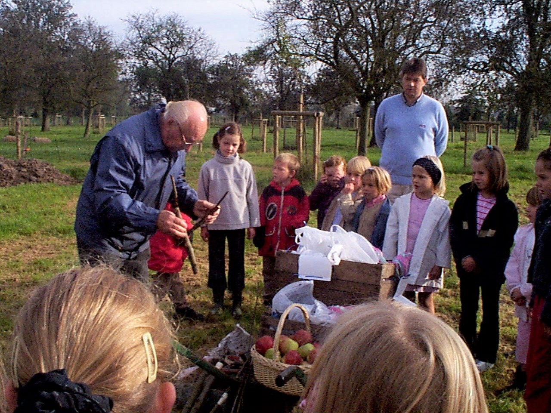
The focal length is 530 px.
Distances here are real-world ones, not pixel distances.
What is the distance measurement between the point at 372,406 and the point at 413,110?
402 centimetres

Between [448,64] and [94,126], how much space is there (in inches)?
1220

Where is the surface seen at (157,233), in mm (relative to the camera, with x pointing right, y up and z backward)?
(-1052, -243, -4730)

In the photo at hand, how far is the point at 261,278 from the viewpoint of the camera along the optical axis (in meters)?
6.09

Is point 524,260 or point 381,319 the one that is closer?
point 381,319

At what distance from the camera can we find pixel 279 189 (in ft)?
16.8

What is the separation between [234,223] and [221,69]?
33225 mm

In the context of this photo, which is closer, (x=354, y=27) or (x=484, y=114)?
(x=354, y=27)

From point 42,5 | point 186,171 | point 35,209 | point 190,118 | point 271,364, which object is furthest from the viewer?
point 42,5

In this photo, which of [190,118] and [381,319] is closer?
[381,319]

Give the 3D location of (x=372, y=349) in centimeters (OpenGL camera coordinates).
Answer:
(21, -31, -114)

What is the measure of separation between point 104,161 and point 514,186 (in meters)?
11.4

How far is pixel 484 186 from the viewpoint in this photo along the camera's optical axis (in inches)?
152

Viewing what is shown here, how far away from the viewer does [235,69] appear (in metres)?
36.7

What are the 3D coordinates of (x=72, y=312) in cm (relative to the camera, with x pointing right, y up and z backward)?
(-43, -22, -112)

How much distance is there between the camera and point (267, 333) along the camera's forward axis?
11.0 ft

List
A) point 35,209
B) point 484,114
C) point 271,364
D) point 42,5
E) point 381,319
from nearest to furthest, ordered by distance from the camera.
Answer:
point 381,319 → point 271,364 → point 35,209 → point 484,114 → point 42,5

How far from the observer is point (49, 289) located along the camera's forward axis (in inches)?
47.5

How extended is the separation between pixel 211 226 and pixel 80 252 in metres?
1.66

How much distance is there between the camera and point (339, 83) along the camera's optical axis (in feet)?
62.3

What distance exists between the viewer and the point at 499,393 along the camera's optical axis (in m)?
3.61

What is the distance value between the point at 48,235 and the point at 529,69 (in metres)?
16.6

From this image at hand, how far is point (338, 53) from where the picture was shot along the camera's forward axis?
18.8 m
